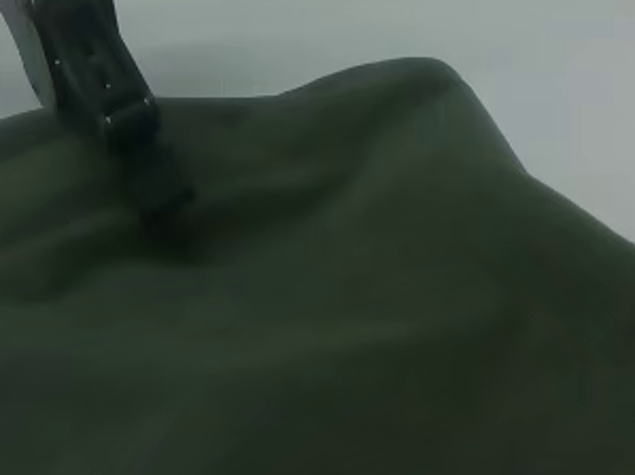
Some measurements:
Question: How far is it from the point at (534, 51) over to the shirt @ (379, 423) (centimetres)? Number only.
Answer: 32.2

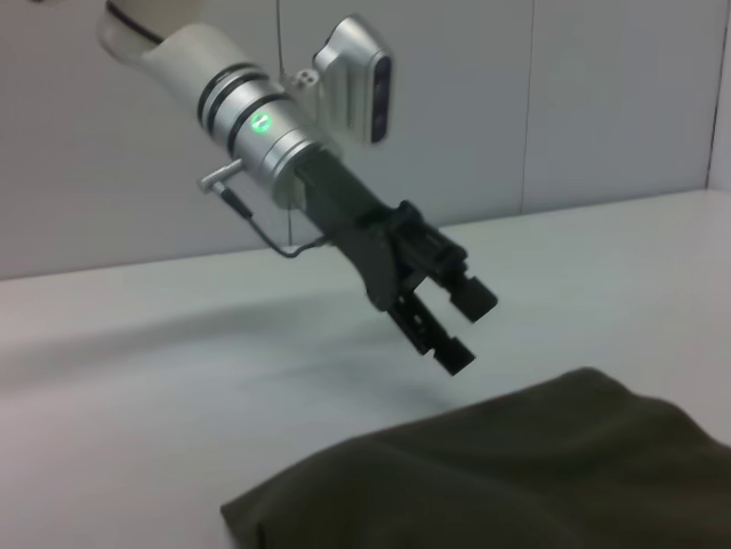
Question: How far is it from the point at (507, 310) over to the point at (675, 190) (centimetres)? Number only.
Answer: 72.5

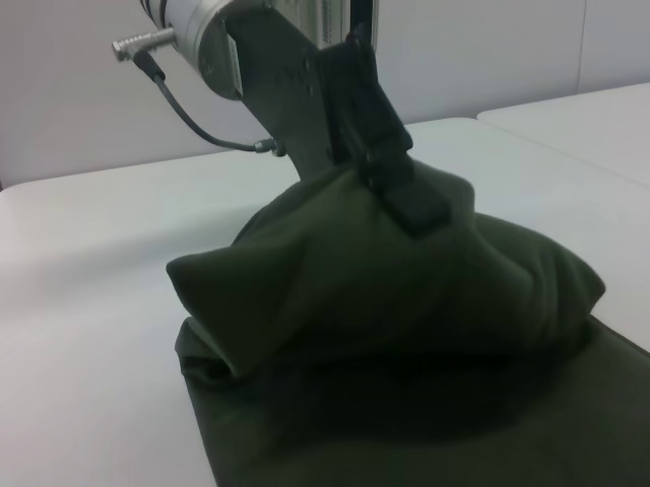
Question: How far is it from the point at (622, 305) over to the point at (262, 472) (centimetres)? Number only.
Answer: 25.1

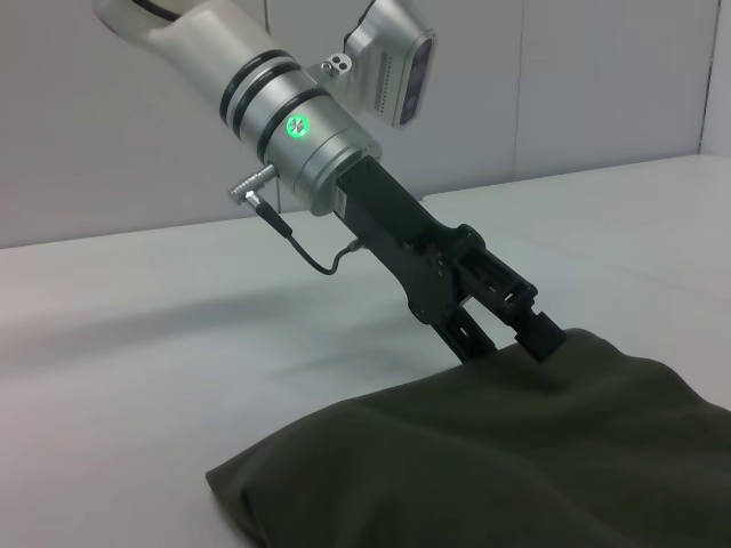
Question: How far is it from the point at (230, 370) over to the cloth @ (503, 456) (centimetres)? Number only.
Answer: 21.8

